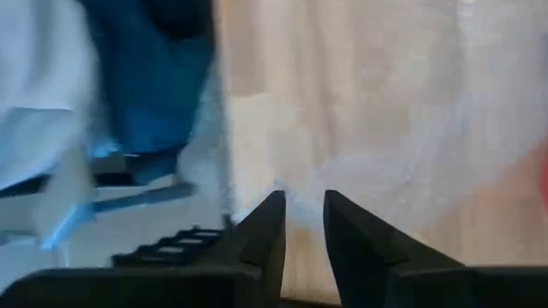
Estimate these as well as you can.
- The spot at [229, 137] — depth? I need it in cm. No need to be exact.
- Close to 32 cm.
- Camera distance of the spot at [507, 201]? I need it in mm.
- It's roughly 220 mm from the lens.
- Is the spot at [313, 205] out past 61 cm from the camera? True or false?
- false
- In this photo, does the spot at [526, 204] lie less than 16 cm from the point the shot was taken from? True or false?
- false
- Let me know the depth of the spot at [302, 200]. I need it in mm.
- The camera is 291 mm from the spot at [302, 200].
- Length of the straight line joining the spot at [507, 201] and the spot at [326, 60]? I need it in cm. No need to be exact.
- 18 cm
